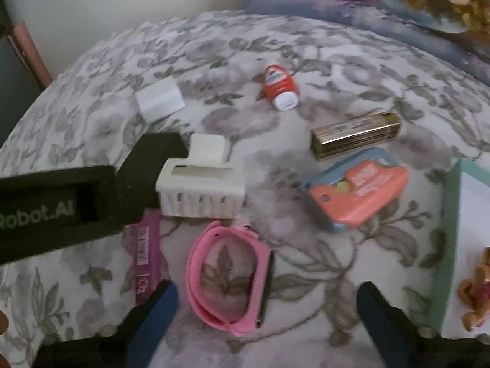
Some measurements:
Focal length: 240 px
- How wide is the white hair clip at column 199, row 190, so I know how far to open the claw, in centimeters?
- 5.0 cm.
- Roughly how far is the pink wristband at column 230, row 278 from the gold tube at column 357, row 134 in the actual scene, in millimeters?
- 133 mm.
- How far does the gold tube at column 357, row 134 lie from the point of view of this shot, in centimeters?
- 15.6 cm.
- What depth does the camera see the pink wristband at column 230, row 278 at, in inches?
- 5.5 in.
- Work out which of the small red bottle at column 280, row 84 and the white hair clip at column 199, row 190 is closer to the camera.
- The white hair clip.
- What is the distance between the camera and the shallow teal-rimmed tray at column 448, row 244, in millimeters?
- 118 mm.
